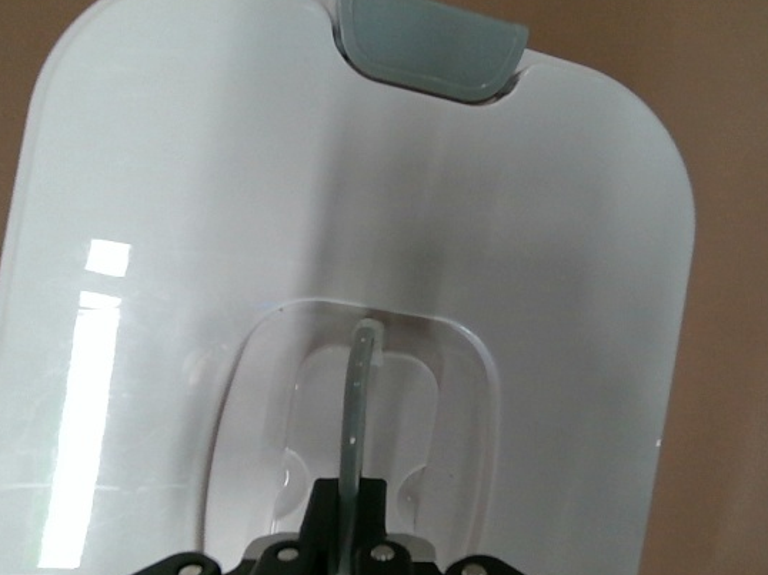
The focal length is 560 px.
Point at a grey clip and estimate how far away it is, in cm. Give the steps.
Pixel: (404, 40)
Edges: (338, 20), (512, 70)
Apparent span = √((512 - 338)² + (70 - 20)²) = 181 px
Physical span ≈ 6.4 cm
Distance = focal length × physical span / apparent span = 560 × 6.4 / 181 = 19.8 cm
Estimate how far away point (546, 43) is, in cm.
34.0
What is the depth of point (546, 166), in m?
0.214
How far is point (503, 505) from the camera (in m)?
0.212
